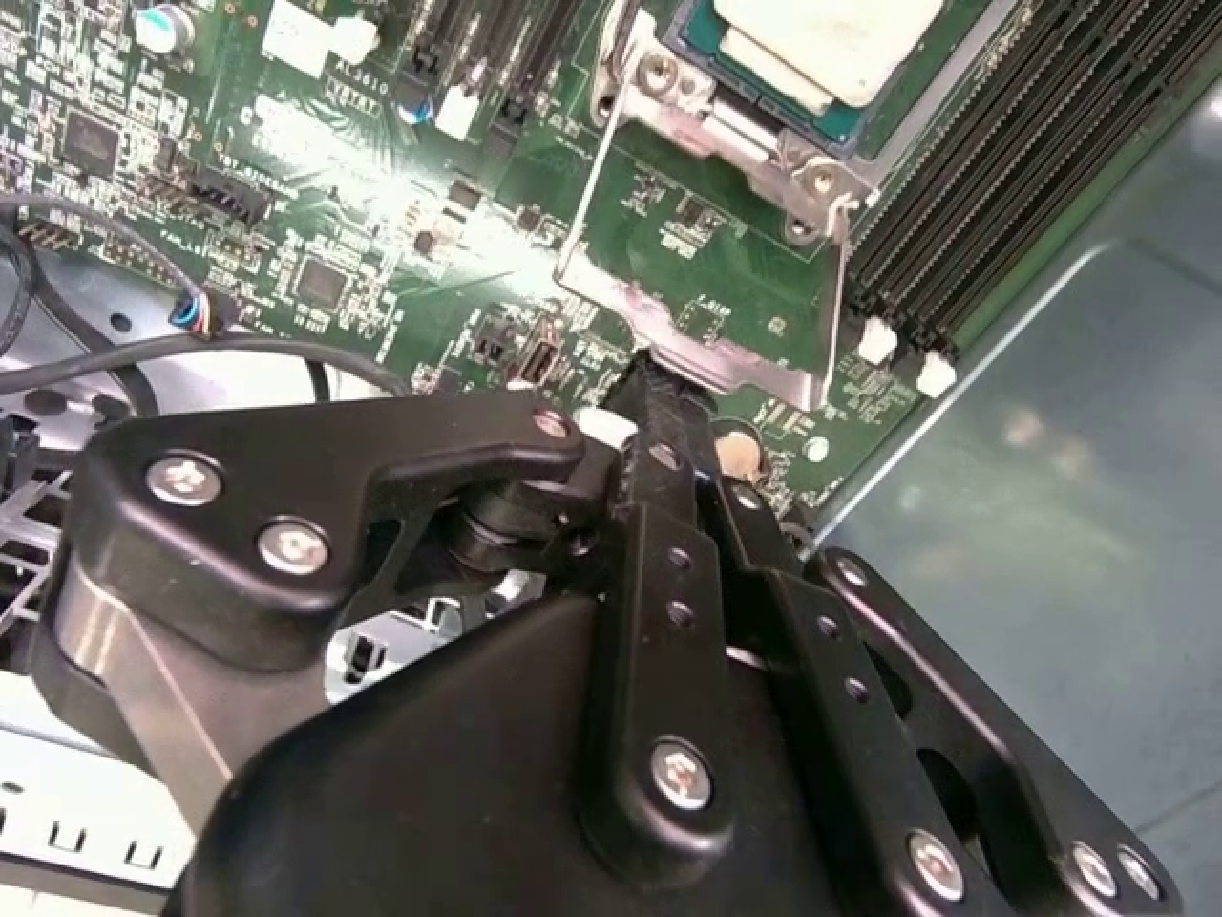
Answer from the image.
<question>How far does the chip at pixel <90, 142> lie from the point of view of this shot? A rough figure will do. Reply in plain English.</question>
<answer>The range from the camera to the chip at pixel <90, 142> is 7 in.</answer>
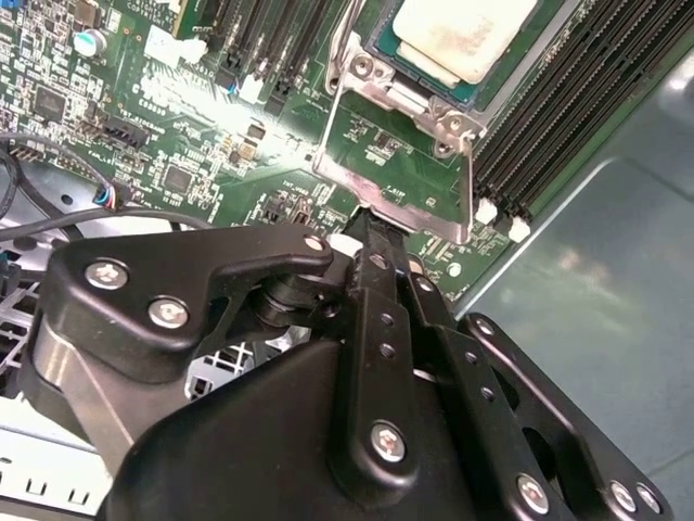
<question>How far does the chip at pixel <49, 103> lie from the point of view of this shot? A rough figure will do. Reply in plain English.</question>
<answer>The range from the camera to the chip at pixel <49, 103> is 7 in.</answer>
